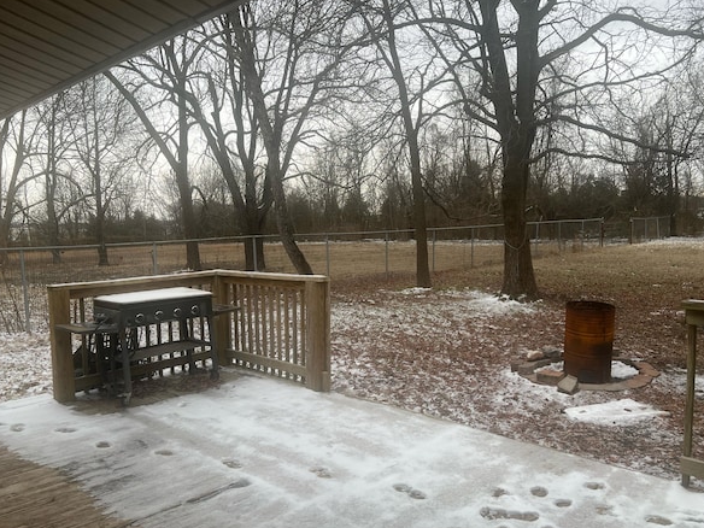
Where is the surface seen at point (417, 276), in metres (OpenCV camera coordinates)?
(1.68, 0.32, 13.10)

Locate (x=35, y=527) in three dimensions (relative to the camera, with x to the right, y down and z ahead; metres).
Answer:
(-1.54, 1.28, 2.51)

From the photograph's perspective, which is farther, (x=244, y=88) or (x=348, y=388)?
(x=244, y=88)

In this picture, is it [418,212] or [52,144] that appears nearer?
[418,212]

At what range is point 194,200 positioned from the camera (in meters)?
30.5

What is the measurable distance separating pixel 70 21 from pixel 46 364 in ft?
15.9

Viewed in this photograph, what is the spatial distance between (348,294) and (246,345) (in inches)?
264

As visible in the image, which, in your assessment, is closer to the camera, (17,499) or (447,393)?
(17,499)

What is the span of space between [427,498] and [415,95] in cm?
804

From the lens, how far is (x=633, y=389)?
512 centimetres

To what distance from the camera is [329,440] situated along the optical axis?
3.53m

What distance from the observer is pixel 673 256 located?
20067 millimetres

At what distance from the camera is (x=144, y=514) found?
2607 millimetres

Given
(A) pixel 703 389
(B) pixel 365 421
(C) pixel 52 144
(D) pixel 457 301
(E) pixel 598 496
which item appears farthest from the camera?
(C) pixel 52 144

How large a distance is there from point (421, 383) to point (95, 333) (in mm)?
3207

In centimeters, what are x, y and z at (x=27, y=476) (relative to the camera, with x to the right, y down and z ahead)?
(-191, 125, 303)

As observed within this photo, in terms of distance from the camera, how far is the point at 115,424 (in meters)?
3.83

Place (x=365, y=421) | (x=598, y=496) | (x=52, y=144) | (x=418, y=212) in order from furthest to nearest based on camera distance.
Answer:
(x=52, y=144) > (x=418, y=212) > (x=365, y=421) > (x=598, y=496)

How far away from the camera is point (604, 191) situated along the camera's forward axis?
33944 mm

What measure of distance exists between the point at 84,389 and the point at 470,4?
356 inches

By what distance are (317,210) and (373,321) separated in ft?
80.0

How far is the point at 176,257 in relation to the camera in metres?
13.5

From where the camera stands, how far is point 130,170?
21.5 metres
